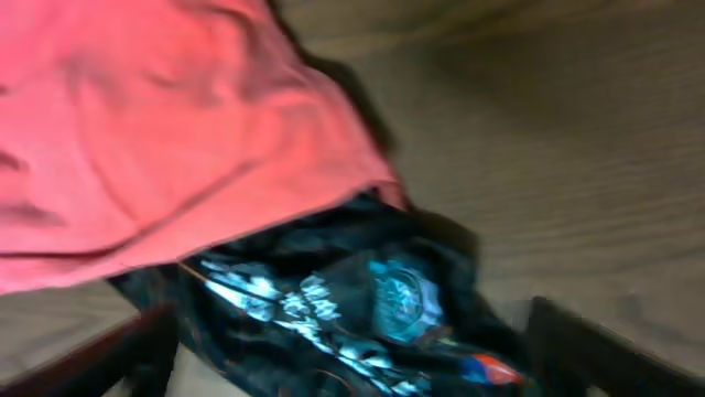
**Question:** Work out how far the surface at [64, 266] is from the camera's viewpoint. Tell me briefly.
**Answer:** The surface at [64, 266] lies at roughly 29.7 cm from the camera.

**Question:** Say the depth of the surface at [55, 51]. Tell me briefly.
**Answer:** The range from the camera to the surface at [55, 51] is 30.0 cm.

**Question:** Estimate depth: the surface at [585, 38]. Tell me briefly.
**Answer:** The surface at [585, 38] has a depth from the camera of 22.6 cm.

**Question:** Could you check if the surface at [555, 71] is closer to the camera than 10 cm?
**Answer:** nope

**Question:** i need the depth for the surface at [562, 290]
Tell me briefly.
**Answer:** The z-distance from the camera to the surface at [562, 290] is 23.7 cm.

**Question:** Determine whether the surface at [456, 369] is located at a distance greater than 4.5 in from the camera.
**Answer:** yep

